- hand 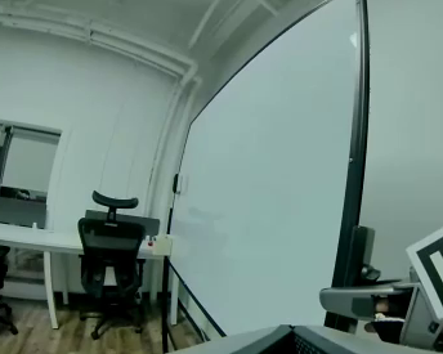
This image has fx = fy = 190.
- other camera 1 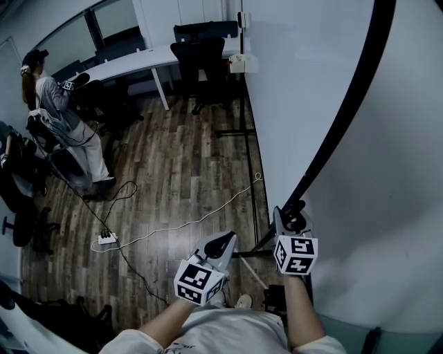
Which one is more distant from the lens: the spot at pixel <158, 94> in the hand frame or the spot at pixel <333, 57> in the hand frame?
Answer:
spot at pixel <158, 94> in the hand frame
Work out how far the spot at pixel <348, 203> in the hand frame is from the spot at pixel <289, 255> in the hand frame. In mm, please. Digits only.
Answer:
136
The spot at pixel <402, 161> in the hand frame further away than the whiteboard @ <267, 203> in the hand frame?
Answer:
Yes.
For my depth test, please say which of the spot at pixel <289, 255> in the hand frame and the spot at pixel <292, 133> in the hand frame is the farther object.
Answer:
spot at pixel <292, 133> in the hand frame
